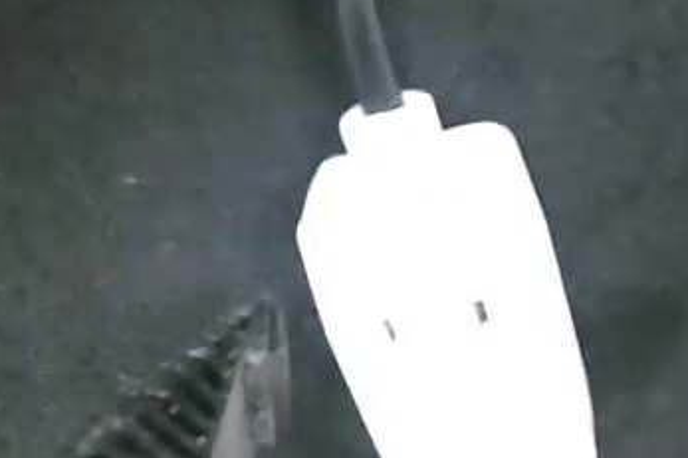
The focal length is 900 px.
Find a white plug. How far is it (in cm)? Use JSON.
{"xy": [421, 234], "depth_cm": 11.6}
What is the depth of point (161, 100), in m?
0.119
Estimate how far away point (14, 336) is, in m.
0.135
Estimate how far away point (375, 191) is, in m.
0.116
